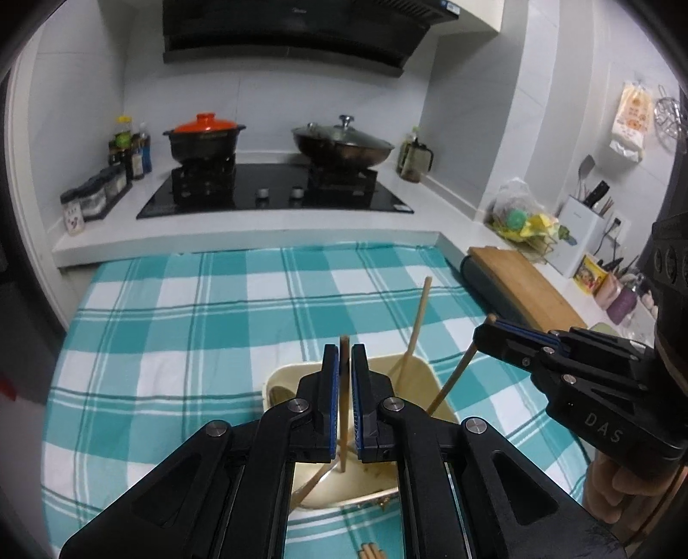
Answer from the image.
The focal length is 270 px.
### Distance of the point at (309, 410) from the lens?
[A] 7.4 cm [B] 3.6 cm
[A]

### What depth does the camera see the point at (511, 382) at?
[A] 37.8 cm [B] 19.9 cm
[A]

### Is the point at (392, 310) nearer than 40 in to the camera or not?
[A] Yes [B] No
[A]

